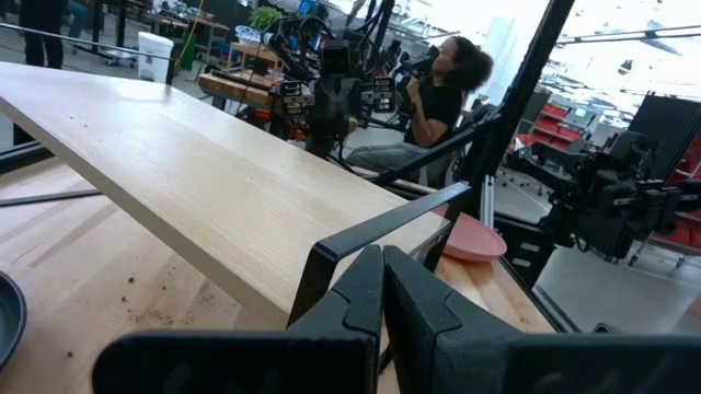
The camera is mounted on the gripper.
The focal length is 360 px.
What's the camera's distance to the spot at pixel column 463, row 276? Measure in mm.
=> 533
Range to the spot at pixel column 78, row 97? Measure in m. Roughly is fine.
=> 0.31
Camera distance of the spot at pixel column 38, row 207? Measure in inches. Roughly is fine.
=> 16
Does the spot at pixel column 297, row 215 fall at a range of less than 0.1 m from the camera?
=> No.
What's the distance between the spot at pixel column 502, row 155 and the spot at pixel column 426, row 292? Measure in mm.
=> 819
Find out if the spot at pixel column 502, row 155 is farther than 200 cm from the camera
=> No.
